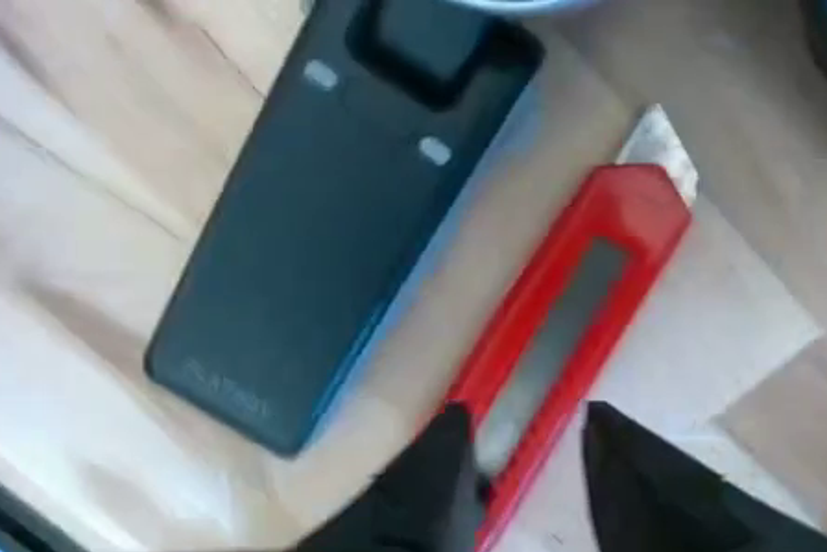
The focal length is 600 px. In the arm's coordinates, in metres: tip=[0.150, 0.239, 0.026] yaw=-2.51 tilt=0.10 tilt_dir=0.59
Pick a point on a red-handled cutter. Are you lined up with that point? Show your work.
Red-handled cutter: pixel (565, 312)
Going straight down, the gripper lands at: (549, 373)
Error right in the image ≈ 0.003 m
Error up in the image ≈ 0.014 m
Image right, in the arm's axes = (cos(yaw), sin(yaw)) = (cos(-2.51), sin(-2.51)) = (-0.807, -0.590)
Image up, in the arm's axes = (-sin(yaw), cos(yaw)) = (0.590, -0.807)
Move = error right × image right + error up × image up = 0.003 × (-0.807, -0.590) + 0.014 × (0.590, -0.807) = (0.006, -0.013) m
New position = tip + move = (0.150, 0.239) + (0.006, -0.013) = (0.156, 0.226) m
Length of the move = √(0.006² + (-0.013)²) = 0.014 m
Lined up (within 0.02 m)? 0.014 < 0.02, so yes
